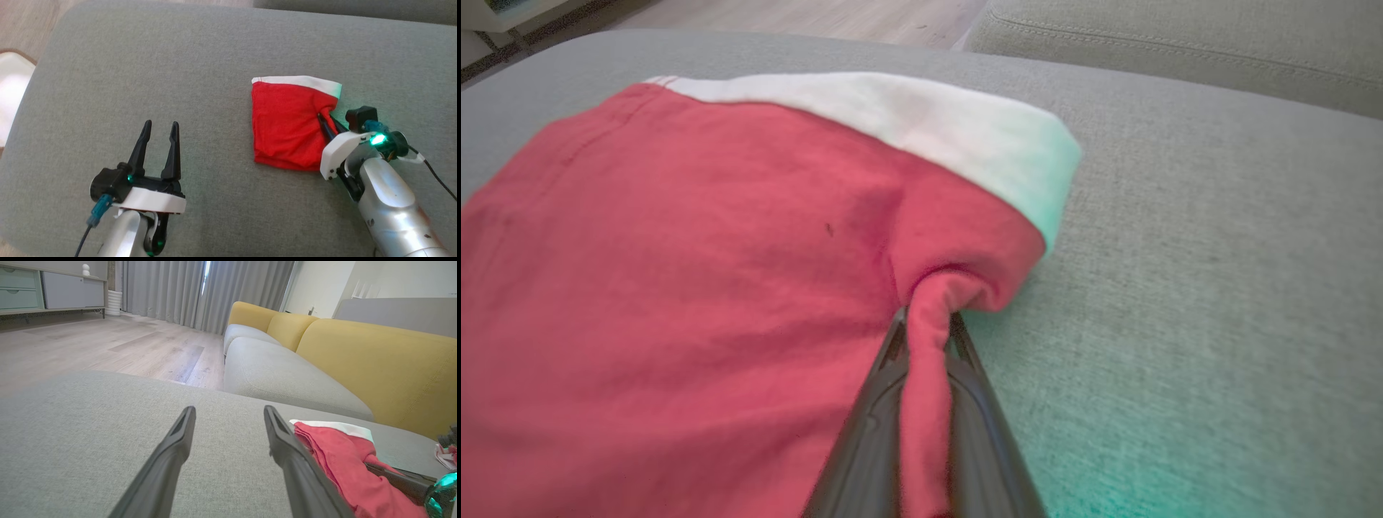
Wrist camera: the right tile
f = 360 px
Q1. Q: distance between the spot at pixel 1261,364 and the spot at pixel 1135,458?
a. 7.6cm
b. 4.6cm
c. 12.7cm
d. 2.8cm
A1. b

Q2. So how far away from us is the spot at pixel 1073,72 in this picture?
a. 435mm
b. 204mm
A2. b

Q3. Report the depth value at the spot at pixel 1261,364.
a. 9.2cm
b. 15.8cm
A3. a

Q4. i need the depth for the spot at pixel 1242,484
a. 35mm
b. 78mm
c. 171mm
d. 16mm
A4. b

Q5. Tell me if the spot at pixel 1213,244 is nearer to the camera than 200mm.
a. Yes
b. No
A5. a

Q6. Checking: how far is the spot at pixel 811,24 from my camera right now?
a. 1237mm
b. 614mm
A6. a

